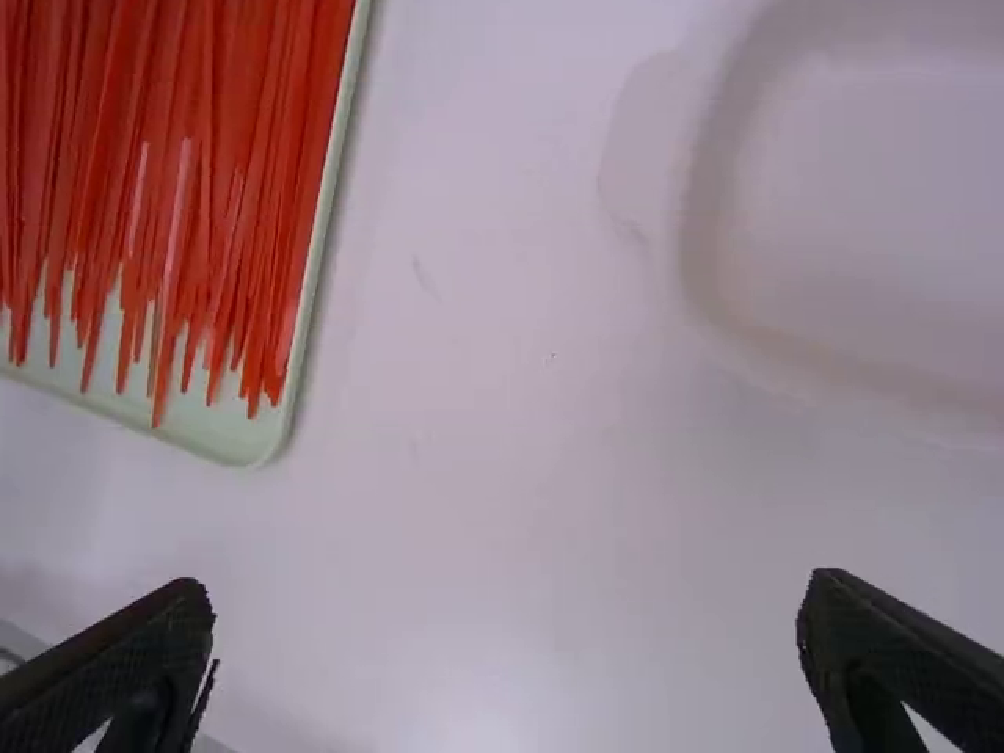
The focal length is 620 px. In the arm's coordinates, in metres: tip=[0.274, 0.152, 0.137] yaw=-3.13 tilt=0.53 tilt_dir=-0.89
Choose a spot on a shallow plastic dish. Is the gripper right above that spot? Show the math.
Shallow plastic dish: at (807, 157)
Spot straight below the gripper: (650, 449)
Gap right in the image ≈ 0.058 m
Gap up in the image ≈ 0.112 m
Image right, in the arm's axes = (cos(yaw), sin(yaw)) = (cos(-3.13), sin(-3.13)) = (-1.000, -0.012)
Image up, in the arm's axes = (-sin(yaw), cos(yaw)) = (0.012, -1.000)
Move = gap right × image right + gap up × image up = 0.058 × (-1.000, -0.012) + 0.112 × (0.012, -1.000) = (-0.057, -0.113) m
Target = tip + move = (0.274, 0.152) + (-0.057, -0.113) = (0.217, 0.039) m
Distance to move = √((-0.057)² + (-0.113)²) = 0.127 m
Lined up (within 0.02 m)? 0.127 ≥ 0.02, so no
